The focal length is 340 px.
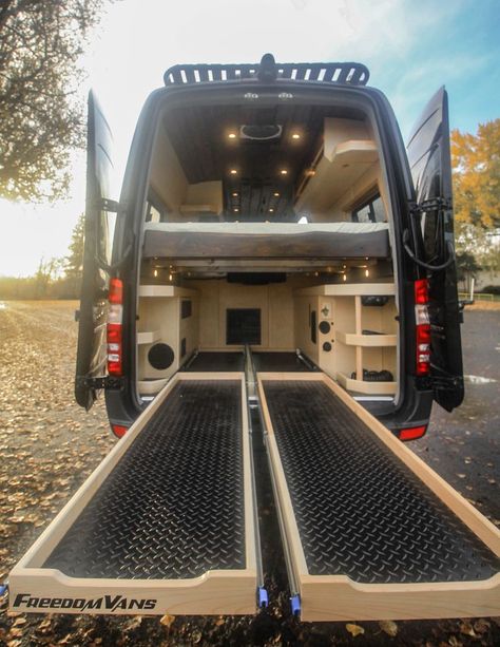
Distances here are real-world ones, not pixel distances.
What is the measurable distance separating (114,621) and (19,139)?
11605 millimetres

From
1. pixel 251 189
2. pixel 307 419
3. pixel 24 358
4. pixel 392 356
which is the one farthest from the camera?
pixel 24 358

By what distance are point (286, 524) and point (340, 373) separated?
1734 millimetres

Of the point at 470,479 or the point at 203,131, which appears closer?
the point at 470,479

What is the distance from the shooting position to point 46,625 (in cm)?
162

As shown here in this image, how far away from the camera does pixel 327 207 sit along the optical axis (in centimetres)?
511

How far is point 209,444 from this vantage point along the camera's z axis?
185 cm

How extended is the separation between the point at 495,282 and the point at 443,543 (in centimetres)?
3762

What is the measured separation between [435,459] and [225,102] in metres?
3.58

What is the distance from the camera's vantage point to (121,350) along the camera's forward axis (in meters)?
2.05

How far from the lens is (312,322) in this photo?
11.5ft

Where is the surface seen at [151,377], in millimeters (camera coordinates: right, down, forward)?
(-816, 445, 2785)

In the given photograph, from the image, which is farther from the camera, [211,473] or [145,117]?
[145,117]

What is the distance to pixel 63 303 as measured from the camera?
30641 millimetres

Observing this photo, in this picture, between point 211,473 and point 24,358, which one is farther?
point 24,358

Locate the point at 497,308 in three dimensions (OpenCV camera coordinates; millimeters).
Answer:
(14989, -895, 20406)

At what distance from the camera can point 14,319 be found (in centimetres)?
1800

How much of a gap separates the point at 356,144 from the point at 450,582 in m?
3.26

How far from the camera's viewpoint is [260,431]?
8.34 ft

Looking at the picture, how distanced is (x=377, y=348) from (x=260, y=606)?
2.12 metres

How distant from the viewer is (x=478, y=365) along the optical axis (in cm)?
717

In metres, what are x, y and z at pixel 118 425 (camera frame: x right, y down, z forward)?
(-0.81, 0.63, 2.08)

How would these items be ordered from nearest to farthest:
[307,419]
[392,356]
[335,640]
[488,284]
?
[335,640] → [307,419] → [392,356] → [488,284]
